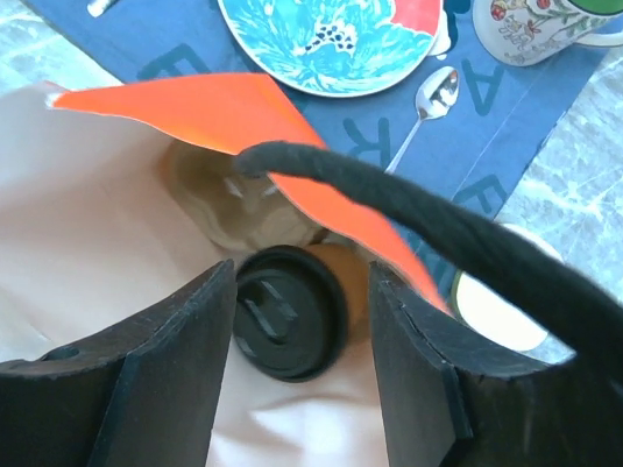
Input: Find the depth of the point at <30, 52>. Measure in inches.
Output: 15
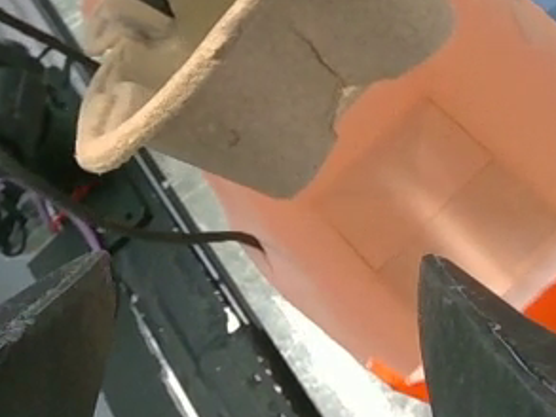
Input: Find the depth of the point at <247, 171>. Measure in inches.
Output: 7
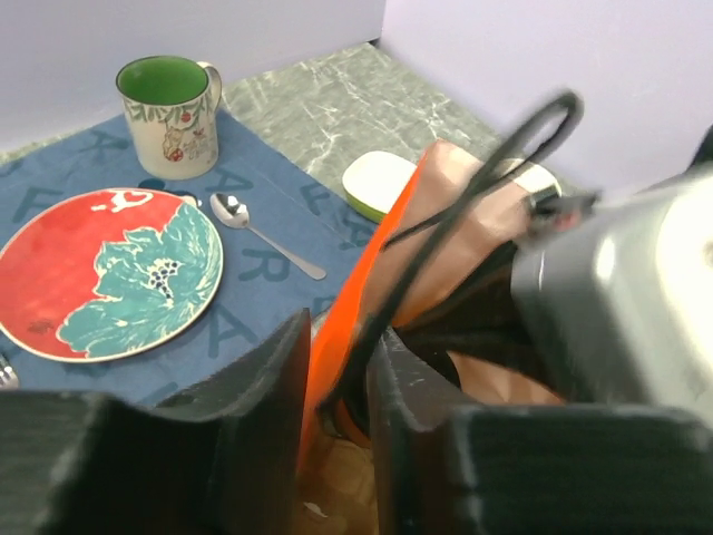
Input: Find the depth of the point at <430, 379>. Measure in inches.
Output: 4
